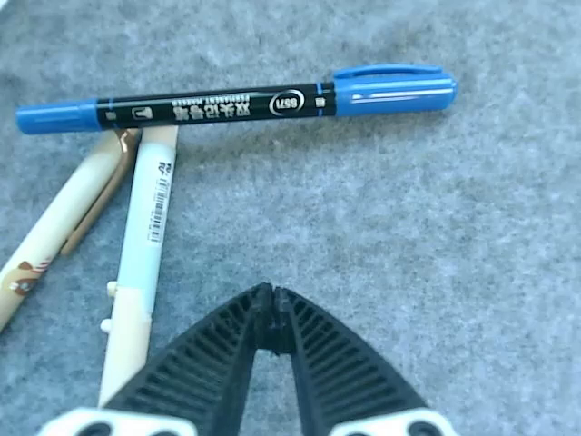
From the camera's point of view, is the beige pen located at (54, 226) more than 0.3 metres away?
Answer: Nope.
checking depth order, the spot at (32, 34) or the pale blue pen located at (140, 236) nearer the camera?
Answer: pale blue pen located at (140, 236)
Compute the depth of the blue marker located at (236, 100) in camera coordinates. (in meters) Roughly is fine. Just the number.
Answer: 0.13
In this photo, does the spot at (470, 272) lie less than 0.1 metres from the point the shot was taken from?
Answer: Nope.
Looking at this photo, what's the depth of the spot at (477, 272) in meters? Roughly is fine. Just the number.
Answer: 0.13
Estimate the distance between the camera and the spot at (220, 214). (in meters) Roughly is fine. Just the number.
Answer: 0.14
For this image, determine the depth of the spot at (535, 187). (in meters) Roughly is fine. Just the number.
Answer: 0.14
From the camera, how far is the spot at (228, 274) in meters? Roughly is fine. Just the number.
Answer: 0.14
